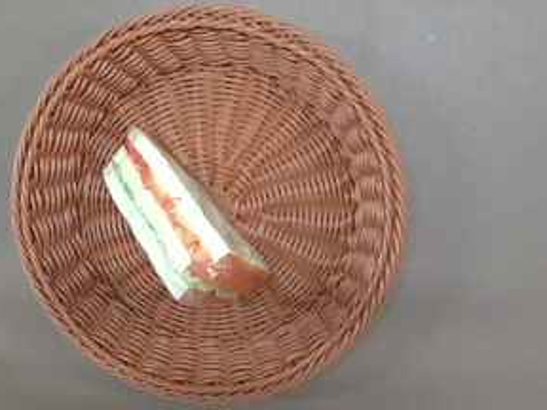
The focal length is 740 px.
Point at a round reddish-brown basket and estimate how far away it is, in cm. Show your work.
Pixel: (242, 93)
Edges: (68, 62), (350, 344)
Span in pixels = √((350 − 68)² + (344 − 62)²) = 399 px
Real span ≈ 29.1 cm
Depth = focal length × real span / span in pixels = 740 × 29.1 / 399 = 54.0 cm
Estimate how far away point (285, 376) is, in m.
0.573
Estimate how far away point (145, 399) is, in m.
0.636
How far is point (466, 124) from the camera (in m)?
0.578
